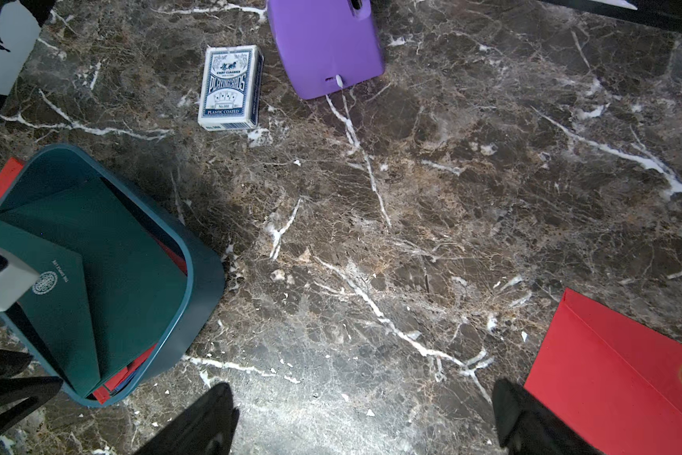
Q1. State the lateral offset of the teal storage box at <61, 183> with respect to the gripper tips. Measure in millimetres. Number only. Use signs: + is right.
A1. -350

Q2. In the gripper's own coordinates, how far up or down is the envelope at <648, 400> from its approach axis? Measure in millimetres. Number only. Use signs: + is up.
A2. -131

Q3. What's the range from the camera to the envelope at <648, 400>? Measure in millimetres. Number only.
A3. 231

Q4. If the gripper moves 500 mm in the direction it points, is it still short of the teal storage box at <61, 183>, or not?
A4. No.

